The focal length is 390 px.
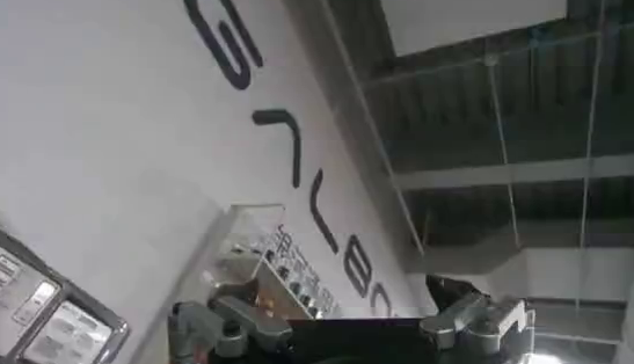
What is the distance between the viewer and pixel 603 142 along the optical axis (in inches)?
117.34

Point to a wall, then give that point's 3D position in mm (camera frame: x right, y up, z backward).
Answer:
(103, 124), at (-889, 238, -1626)

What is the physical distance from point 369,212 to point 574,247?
2097 mm

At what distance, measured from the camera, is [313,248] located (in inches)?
119.29

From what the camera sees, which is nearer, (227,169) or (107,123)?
(107,123)

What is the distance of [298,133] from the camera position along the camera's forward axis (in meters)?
2.98

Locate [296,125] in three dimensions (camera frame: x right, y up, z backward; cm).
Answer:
(-15.7, 42.5, -295.6)

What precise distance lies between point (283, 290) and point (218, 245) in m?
0.42

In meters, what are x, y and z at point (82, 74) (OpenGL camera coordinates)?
(-0.937, 0.427, -1.565)

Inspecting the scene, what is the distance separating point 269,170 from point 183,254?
34.47 inches

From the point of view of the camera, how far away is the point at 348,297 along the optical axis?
3.51 meters

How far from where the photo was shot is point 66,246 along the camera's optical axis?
146.5cm

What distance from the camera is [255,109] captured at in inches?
99.79

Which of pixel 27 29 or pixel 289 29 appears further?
pixel 289 29

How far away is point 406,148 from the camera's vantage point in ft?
14.37

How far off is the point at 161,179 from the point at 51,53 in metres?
0.66

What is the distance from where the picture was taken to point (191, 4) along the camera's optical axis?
82.67 inches

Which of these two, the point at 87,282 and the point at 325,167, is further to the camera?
the point at 325,167
